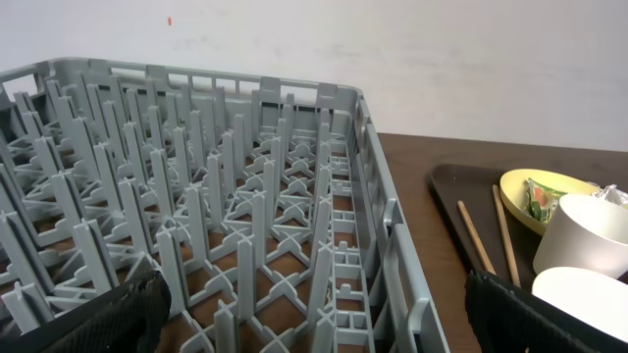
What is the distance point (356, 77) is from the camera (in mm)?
578

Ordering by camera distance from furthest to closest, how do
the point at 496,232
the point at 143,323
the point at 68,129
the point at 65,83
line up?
the point at 65,83
the point at 68,129
the point at 496,232
the point at 143,323

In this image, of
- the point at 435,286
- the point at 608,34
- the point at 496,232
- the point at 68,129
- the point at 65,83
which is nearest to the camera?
the point at 435,286

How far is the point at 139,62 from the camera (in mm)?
542

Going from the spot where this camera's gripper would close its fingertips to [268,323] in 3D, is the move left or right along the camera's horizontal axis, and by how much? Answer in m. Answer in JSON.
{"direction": "left", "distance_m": 0.038}

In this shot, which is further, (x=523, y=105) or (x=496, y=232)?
(x=523, y=105)

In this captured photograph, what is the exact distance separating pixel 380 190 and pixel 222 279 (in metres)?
0.158

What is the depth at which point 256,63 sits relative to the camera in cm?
55.5

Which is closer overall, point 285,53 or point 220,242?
point 220,242

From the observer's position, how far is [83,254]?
21.7 cm

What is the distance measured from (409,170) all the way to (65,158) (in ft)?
1.615

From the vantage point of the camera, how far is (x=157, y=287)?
0.093 meters

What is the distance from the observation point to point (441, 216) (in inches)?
16.33

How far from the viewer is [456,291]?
1.016 feet

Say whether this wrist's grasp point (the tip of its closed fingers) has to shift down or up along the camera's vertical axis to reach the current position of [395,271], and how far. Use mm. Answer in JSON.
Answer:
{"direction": "down", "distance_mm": 30}

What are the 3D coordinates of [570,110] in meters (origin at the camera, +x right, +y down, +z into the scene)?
(0.510, -0.134, 0.632)

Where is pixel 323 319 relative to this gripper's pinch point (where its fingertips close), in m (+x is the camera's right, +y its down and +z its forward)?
(0.005, 0.040, 0.070)

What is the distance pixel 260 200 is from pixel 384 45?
16.48 inches

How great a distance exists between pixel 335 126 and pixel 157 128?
27.4cm

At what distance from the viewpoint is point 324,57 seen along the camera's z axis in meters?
0.557

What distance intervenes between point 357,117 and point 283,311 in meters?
0.300

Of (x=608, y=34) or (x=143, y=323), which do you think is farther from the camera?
(x=608, y=34)

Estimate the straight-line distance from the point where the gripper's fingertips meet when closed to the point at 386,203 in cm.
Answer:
17.5

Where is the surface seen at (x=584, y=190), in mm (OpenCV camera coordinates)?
(403, 20, 474)

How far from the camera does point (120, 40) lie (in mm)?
524

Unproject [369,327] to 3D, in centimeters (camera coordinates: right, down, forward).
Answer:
(4.2, 11.8, 25.0)

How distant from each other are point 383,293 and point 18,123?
52.6 cm
